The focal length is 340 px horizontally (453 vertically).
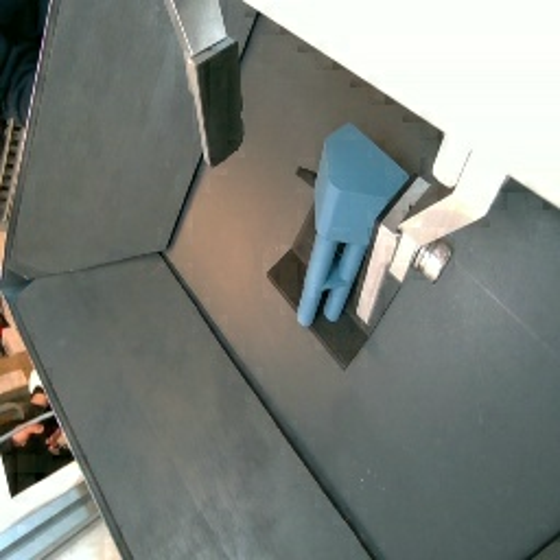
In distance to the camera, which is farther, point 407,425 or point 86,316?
point 86,316

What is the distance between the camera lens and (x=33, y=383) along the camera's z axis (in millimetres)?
1106

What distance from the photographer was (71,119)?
1.452 ft

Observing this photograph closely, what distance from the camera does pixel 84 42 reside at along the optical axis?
0.410 m

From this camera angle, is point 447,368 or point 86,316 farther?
point 86,316

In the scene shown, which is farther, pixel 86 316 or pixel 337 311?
pixel 86 316

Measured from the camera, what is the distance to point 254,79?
43.0 cm

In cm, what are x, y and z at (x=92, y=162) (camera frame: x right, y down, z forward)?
(-24.8, -12.1, 46.6)

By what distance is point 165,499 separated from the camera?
0.407 metres

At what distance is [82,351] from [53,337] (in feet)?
0.157

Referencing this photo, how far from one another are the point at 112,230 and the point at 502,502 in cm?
53.7

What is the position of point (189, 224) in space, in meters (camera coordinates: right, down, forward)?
(-0.125, -0.062, 0.506)

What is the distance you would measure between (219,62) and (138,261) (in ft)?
1.435

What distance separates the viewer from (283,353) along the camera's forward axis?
1.433 ft

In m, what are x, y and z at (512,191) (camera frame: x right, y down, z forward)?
(0.213, -0.059, 0.301)

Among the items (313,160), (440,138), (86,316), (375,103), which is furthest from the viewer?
(86,316)

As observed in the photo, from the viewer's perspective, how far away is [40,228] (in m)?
0.495

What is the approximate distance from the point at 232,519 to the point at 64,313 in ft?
1.078

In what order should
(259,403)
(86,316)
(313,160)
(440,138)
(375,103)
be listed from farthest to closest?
(86,316), (259,403), (313,160), (375,103), (440,138)

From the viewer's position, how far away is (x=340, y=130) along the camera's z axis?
27.8 cm

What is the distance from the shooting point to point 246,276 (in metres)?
0.458

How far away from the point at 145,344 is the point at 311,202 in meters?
0.275

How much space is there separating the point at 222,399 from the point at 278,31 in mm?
352
